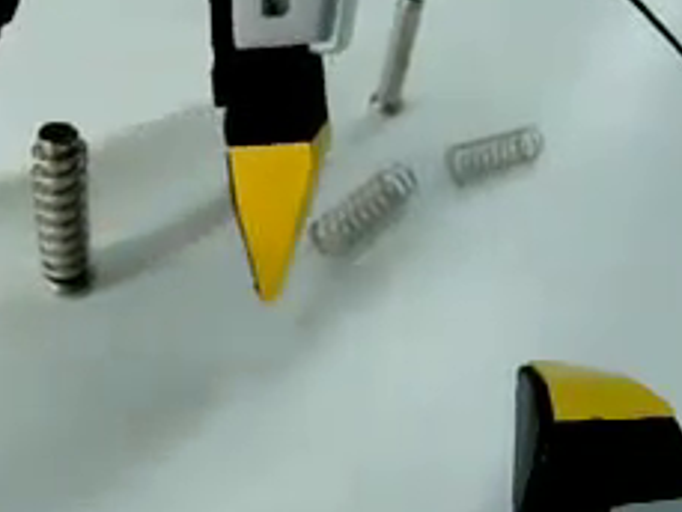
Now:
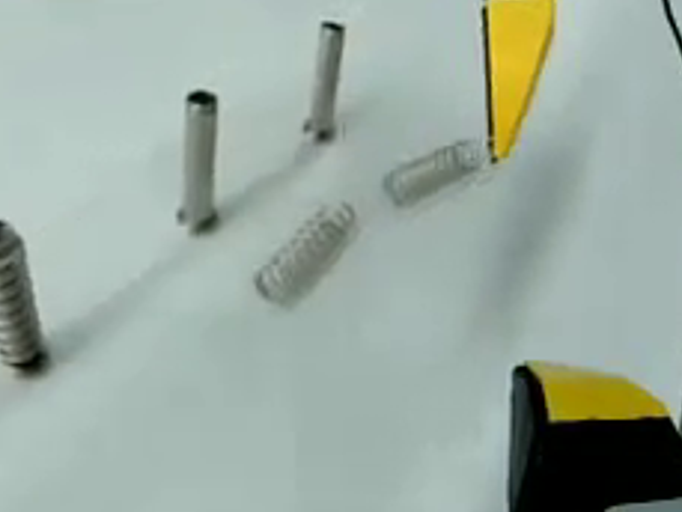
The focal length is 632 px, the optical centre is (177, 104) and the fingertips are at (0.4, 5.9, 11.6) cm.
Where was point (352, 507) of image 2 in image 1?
[377, 472]
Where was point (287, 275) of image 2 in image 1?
[343, 231]
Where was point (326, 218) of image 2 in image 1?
[386, 182]
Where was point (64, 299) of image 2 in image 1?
[117, 224]
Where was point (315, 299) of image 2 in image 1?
[369, 259]
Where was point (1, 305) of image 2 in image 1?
[55, 211]
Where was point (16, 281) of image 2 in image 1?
[75, 188]
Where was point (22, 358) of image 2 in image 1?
[66, 274]
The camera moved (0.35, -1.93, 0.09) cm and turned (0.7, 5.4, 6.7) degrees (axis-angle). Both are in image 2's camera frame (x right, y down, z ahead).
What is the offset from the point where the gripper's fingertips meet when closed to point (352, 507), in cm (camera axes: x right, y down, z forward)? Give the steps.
Match in image 1: (377, 472)
Lens distortion: too large to triangulate
Depth by eye ≈ 14.5 cm
Right of the camera ≈ 4.9 cm
Down from the camera ≈ 11.3 cm
Offset = (right, down, depth) − fingertips = (4.9, 11.3, 14.5) − (0.4, 5.9, 11.6) = (4.5, 5.4, 2.9) cm
Would the fingertips close on that exact spot? no
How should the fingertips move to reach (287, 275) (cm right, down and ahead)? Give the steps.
Match in image 1: (343, 231)
Lens distortion: small
Corrected for the turn = (343, 231) rotated by (-0.7, -5.4, -6.7) degrees = (295, 220)
Shift in y = 220 − 275 = -55 px
Pixels from centre = 220 − 104 = 116 px
Depth = (focal length × move down − pixels from centre × move ahead) / shift = (632 × (-1.93) − 116 × 0.09) / (-55) = (-1219.76 − 10.44) / (-55) = -1230.2 / (-55) = 22.4 cm
Right of the camera ≈ 4.0 cm
Down from the camera ≈ 6.3 cm
Offset = (right, down, depth) − fingertips = (4.0, 6.3, 22.4) − (0.4, 5.9, 11.6) = (3.6, 0.4, 10.8) cm
Would the fingertips close on that exact spot? no
